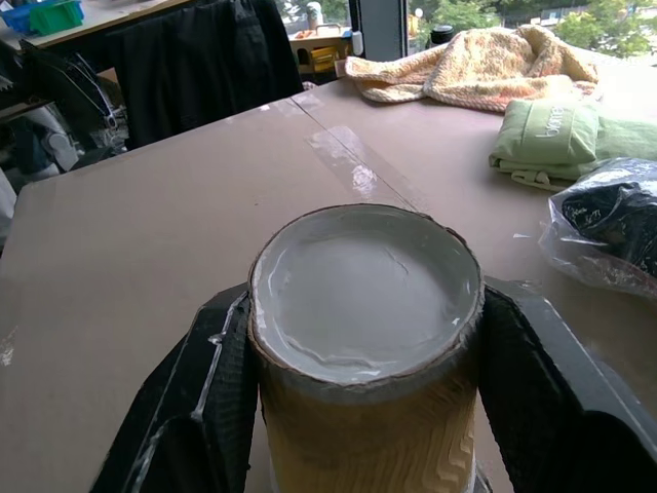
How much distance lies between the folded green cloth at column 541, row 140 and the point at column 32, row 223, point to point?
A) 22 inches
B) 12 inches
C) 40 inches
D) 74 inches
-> A
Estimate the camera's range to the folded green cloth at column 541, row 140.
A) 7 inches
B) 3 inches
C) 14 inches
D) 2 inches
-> C
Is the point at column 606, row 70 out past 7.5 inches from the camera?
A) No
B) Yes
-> B
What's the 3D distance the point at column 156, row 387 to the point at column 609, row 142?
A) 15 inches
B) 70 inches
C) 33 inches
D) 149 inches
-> A
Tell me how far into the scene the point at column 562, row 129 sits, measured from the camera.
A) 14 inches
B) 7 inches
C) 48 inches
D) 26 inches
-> A
